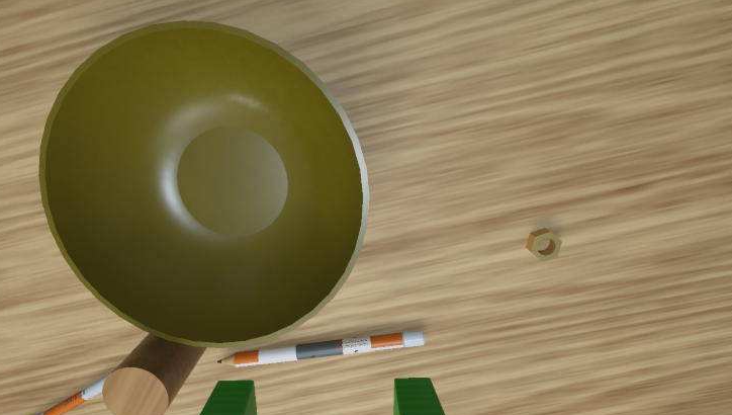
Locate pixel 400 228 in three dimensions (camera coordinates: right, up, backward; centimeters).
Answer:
(2.1, -1.2, -25.9)

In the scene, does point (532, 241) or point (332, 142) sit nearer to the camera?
point (332, 142)

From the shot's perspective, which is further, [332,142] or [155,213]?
[155,213]

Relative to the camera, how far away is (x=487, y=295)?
0.269 metres

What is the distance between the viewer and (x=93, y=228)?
8.79 inches

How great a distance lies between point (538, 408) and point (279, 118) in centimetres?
24.9

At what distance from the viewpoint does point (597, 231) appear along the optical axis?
260 millimetres

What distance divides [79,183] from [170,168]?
0.151 feet

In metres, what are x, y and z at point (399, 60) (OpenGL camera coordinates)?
(0.018, 0.080, -0.237)

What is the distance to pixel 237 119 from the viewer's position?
9.44 inches

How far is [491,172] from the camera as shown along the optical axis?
252mm

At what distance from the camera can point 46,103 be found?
0.793ft

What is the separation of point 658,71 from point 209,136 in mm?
248

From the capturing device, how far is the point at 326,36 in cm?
23.5

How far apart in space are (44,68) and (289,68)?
0.496 ft

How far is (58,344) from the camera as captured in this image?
27.7 cm
